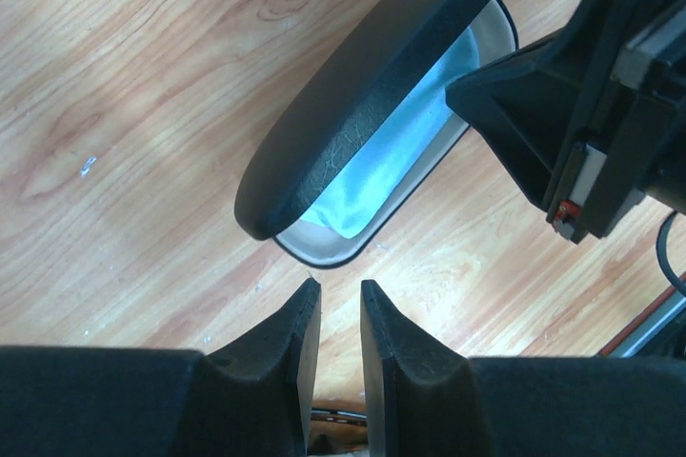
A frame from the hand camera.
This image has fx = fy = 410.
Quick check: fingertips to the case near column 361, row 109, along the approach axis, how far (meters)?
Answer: about 0.036 m
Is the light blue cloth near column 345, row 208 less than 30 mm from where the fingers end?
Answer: no
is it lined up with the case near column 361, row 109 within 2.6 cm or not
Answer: no
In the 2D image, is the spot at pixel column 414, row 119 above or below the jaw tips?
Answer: above
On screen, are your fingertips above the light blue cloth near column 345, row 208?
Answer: no
